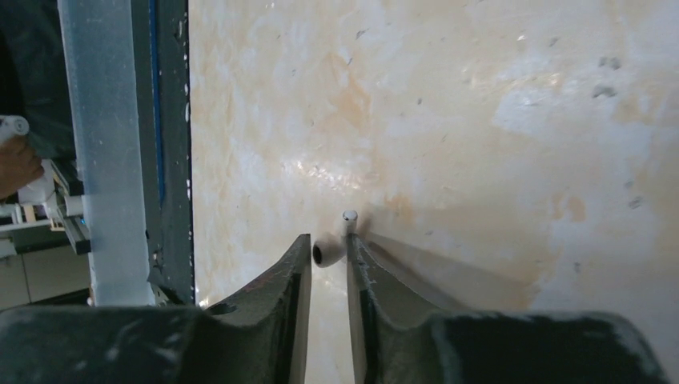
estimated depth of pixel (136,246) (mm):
439
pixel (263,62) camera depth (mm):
192
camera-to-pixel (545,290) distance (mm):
101
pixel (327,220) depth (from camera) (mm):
169
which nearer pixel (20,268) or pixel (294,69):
pixel (294,69)
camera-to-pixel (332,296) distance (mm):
173
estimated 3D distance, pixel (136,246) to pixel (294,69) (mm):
379
